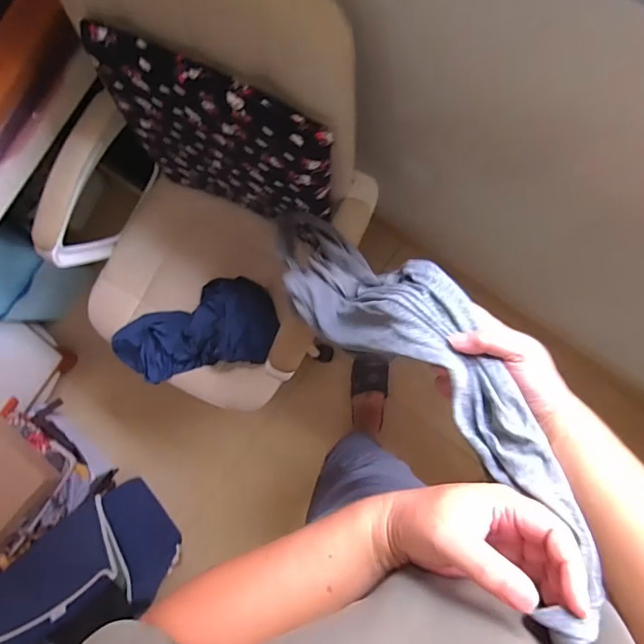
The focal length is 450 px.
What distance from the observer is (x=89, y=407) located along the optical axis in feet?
5.002

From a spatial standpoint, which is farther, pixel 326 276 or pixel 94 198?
pixel 94 198

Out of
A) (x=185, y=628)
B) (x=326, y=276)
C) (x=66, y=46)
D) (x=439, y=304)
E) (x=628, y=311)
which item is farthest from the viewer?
(x=628, y=311)

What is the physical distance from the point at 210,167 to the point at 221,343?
1.124ft

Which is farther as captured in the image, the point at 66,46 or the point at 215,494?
the point at 215,494

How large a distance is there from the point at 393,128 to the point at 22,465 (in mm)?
1389

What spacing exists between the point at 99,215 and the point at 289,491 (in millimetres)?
1141

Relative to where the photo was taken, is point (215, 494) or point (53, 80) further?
point (215, 494)

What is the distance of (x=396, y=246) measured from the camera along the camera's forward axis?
4.696 ft

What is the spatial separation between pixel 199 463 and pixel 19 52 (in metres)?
1.250

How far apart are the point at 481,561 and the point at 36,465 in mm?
1431

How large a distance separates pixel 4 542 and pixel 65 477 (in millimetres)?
219

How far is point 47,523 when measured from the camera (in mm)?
1386

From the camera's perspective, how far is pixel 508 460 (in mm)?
353

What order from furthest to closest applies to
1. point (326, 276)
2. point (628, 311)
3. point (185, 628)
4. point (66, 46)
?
1. point (628, 311)
2. point (66, 46)
3. point (326, 276)
4. point (185, 628)

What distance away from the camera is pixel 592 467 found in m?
0.369

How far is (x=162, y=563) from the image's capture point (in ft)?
4.737

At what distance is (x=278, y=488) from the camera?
156.7 cm

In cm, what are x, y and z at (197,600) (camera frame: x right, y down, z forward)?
(-9.8, 21.9, 35.5)

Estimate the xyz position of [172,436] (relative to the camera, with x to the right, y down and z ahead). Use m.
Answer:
(-0.526, 0.403, 1.594)

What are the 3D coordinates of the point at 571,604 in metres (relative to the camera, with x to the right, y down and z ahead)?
(0.148, 0.167, 0.268)

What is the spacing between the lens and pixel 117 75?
27.01 inches

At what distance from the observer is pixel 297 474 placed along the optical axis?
5.182ft
